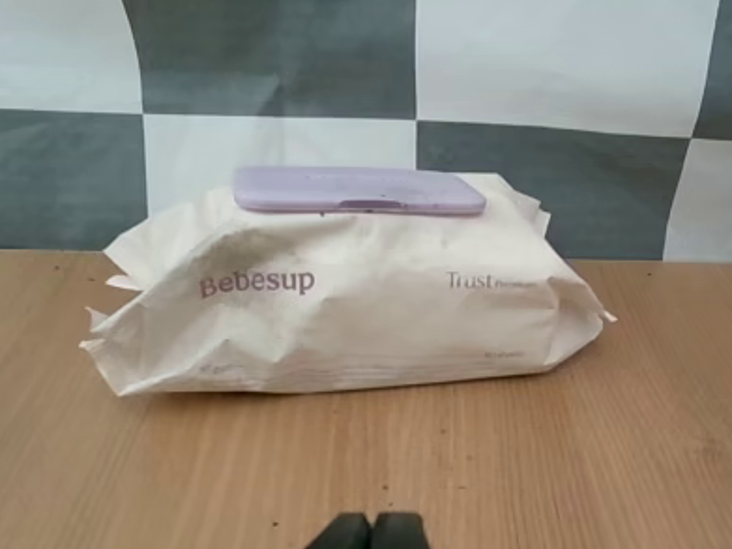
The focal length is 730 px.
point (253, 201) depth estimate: 12.3 in
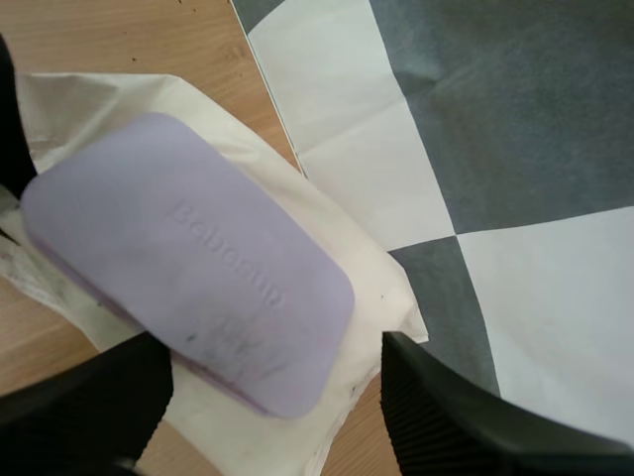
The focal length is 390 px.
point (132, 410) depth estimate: 3.7 in
